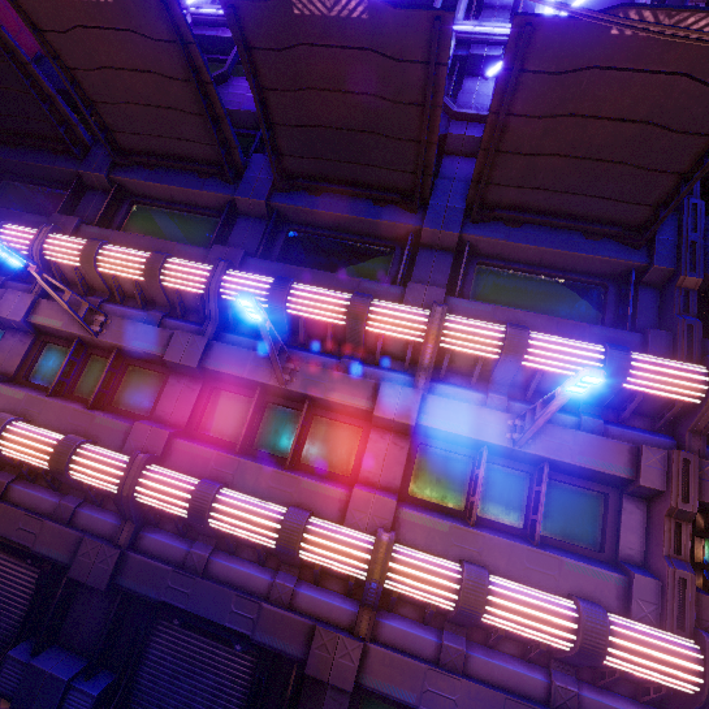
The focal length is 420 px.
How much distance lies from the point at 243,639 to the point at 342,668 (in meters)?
2.03

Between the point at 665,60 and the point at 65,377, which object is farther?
the point at 65,377

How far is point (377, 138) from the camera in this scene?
30.3 feet

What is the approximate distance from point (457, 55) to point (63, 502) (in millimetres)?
15472

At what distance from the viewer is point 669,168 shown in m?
8.24

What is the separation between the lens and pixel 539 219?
9.80m

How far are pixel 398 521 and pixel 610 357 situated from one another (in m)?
5.11

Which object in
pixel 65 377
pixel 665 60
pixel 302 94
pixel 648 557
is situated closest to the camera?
pixel 665 60

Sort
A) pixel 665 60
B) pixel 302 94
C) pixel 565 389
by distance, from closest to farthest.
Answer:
pixel 565 389 → pixel 665 60 → pixel 302 94

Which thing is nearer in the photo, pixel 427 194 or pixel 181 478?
pixel 181 478

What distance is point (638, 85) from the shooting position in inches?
275

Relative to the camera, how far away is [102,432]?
904 centimetres

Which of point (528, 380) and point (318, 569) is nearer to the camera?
point (318, 569)

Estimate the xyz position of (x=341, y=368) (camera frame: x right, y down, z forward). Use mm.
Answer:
(-314, 320, 9363)

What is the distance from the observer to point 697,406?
26.7ft

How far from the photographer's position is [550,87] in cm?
736

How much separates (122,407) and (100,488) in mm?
2137

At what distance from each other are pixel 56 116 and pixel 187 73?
5219 millimetres

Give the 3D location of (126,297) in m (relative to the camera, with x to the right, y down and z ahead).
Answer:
(-6.06, -1.52, 10.74)

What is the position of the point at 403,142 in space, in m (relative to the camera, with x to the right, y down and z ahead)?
(1.05, -4.62, 9.16)

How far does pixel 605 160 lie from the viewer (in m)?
8.42

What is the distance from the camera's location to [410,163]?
9.62 meters

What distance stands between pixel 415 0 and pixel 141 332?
13.7 m
